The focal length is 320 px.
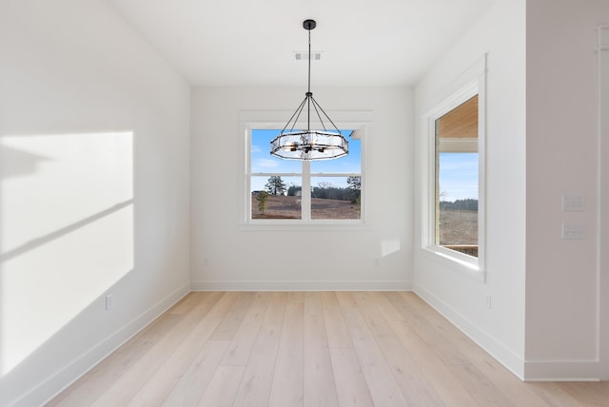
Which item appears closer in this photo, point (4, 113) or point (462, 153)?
point (4, 113)

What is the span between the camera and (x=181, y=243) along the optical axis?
413cm

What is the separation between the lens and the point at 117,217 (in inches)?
107

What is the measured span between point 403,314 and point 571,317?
1597 millimetres

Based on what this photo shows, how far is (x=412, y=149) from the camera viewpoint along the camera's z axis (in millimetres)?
4477

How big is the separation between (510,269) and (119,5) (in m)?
3.79

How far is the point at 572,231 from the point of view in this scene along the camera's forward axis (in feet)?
7.26

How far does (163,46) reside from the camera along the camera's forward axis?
3.31 m

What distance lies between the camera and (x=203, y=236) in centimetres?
444

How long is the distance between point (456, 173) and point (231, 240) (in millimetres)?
3001

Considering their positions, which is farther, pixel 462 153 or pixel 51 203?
pixel 462 153

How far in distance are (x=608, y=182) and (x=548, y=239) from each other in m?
0.56

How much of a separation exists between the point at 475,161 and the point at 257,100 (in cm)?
289

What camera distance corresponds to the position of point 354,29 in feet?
9.75

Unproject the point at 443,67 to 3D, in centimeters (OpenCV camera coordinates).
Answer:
(157, -152, 354)

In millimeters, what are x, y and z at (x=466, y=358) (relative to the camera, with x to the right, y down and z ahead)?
(1307, 1253, 2539)

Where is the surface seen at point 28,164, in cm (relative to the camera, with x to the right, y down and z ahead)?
(-164, -23, 187)

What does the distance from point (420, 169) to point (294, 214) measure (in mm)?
1847

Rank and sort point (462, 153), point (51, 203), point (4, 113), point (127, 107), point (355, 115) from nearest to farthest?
point (4, 113) < point (51, 203) < point (127, 107) < point (462, 153) < point (355, 115)

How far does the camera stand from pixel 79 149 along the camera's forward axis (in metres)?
2.29

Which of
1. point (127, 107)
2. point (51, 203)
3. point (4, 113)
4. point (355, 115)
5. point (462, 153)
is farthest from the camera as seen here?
point (355, 115)

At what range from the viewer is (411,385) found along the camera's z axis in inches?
84.9
